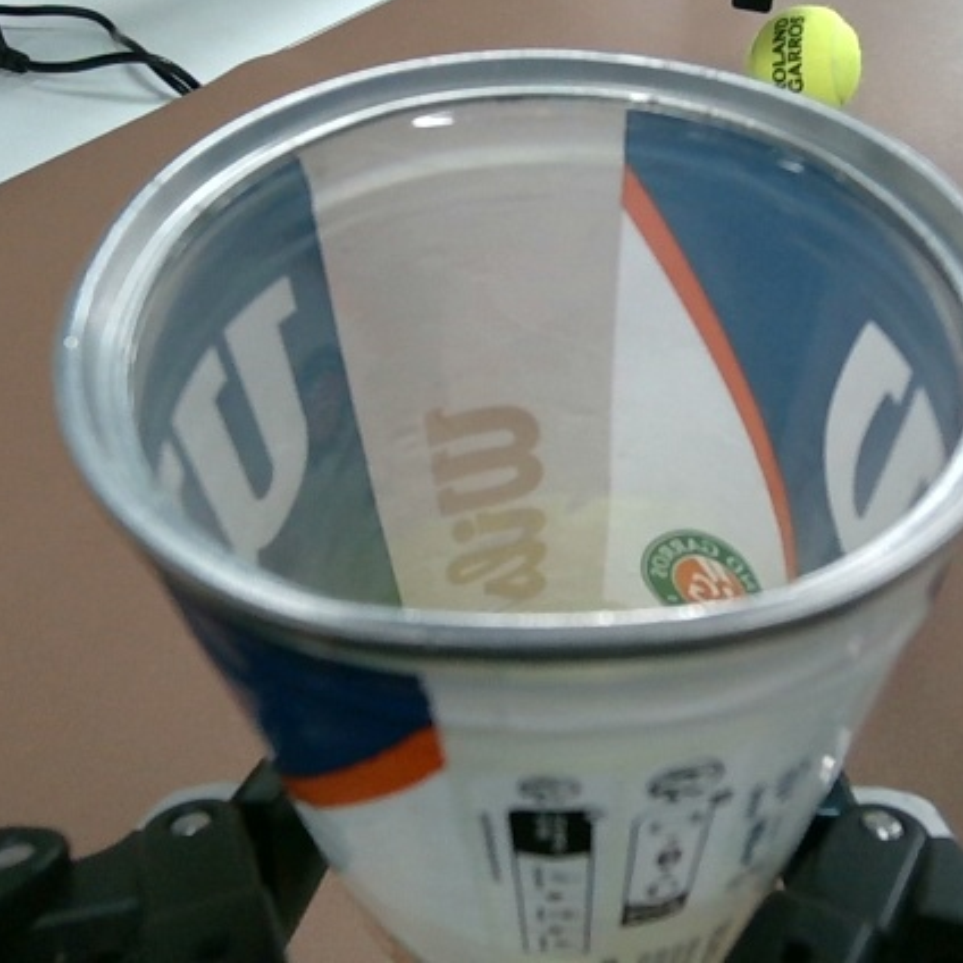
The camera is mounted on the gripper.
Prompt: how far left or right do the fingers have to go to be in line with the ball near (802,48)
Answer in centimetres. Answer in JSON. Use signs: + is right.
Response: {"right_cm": 11.6}

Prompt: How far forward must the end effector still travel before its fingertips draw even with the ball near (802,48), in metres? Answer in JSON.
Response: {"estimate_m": 0.355}

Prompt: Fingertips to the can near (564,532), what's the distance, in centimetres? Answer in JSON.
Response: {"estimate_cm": 4.3}

